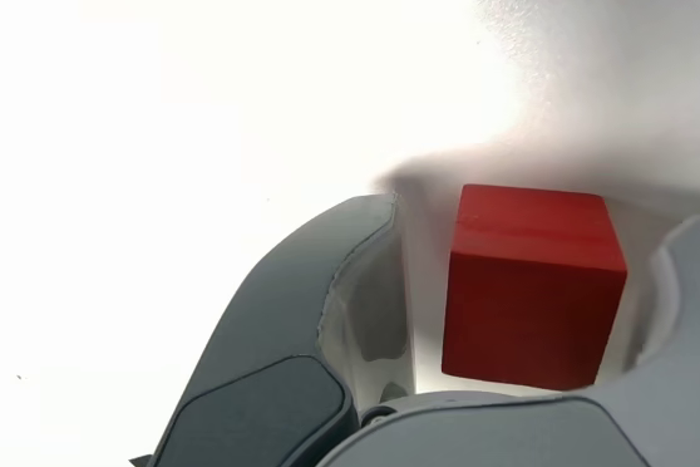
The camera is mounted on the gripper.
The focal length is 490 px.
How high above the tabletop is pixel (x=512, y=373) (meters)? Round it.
Around 0.04 meters.
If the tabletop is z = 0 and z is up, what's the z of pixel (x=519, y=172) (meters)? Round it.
Around 0.00 meters.
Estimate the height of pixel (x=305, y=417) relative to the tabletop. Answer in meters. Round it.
Around 0.09 meters.
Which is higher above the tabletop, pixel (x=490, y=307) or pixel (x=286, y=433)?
Pixel (x=286, y=433).
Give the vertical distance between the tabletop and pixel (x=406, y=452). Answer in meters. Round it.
Around 0.10 meters.
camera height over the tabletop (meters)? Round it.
Around 0.14 meters.
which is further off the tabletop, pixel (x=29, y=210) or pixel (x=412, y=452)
Pixel (x=412, y=452).
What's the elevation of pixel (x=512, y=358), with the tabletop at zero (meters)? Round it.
Around 0.04 meters.
